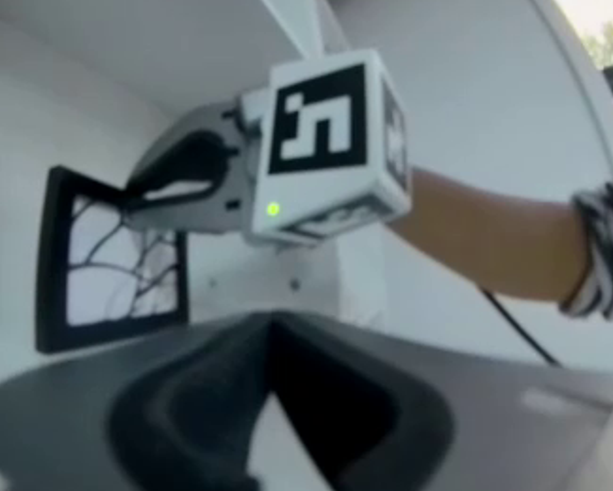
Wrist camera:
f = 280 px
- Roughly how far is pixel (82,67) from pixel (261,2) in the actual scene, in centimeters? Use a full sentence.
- Pixel (261,2) lies at a distance from pixel (82,67) of about 24.7cm.
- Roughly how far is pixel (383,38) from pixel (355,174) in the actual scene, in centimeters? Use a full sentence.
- Pixel (355,174) lies at a distance from pixel (383,38) of about 118.3cm.
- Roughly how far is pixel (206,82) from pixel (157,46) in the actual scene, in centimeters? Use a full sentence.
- Pixel (157,46) lies at a distance from pixel (206,82) of about 8.9cm.
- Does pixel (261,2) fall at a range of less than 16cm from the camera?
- no
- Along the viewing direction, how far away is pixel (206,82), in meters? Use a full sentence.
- Looking through the camera, pixel (206,82) is about 0.322m away.
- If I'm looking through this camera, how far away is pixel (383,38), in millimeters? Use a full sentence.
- The distance from the camera to pixel (383,38) is 941mm.
